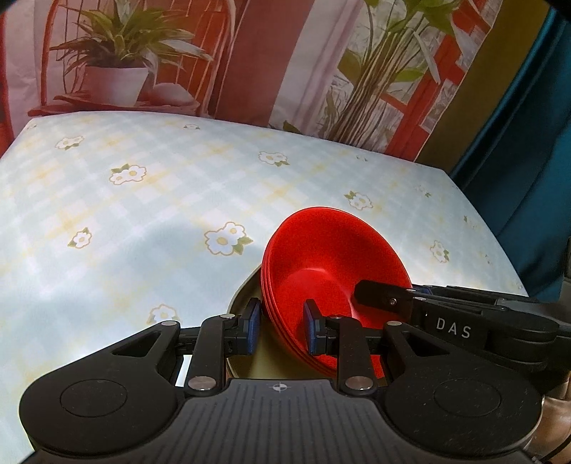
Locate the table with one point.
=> (143, 214)
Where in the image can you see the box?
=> I can't spot any box.
